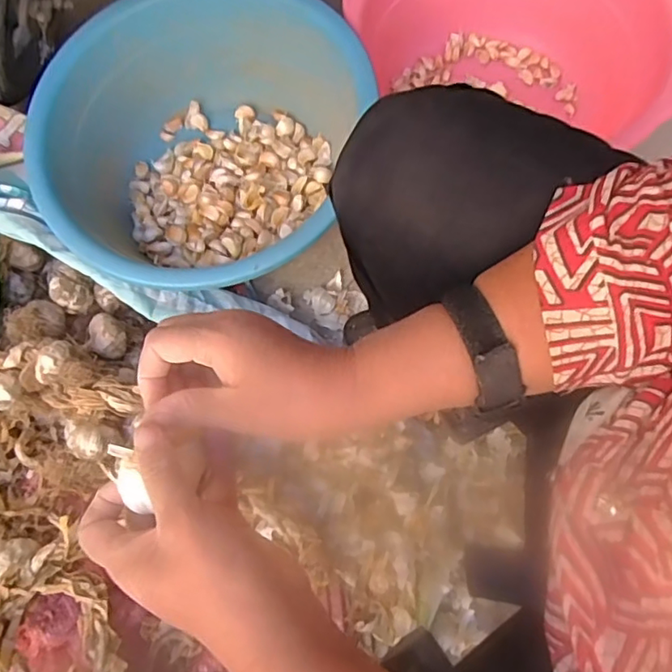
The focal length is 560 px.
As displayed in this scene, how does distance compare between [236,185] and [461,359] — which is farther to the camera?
[236,185]

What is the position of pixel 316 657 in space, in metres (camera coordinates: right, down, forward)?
(-0.009, 0.139, 0.242)

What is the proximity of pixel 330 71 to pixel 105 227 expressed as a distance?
36.5 centimetres

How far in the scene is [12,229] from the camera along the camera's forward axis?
645 millimetres

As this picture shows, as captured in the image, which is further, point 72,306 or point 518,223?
point 72,306

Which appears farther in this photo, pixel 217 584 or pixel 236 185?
pixel 236 185

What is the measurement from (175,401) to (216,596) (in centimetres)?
10.4

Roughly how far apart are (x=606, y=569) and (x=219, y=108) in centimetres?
79.5

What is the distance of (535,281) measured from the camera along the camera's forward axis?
29.2 centimetres

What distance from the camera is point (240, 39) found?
76.9 centimetres

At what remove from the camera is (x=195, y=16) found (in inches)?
29.33

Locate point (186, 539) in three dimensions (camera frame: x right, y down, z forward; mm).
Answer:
(-69, 93, 254)

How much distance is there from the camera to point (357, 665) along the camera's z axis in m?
0.252

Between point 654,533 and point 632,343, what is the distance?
3.68 inches

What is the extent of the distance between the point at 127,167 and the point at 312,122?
27.9 cm

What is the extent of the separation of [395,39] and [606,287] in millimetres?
741

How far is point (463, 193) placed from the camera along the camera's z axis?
0.322 m

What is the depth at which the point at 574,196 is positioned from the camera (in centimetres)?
31.9

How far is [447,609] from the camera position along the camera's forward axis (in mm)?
663

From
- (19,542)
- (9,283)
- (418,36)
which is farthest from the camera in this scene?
(418,36)

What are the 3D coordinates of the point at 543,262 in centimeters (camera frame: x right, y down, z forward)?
(10.5, -3.7, 29.2)

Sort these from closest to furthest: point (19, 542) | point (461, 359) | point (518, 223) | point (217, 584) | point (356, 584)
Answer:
point (217, 584) < point (461, 359) < point (518, 223) < point (19, 542) < point (356, 584)

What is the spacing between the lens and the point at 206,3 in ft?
2.405
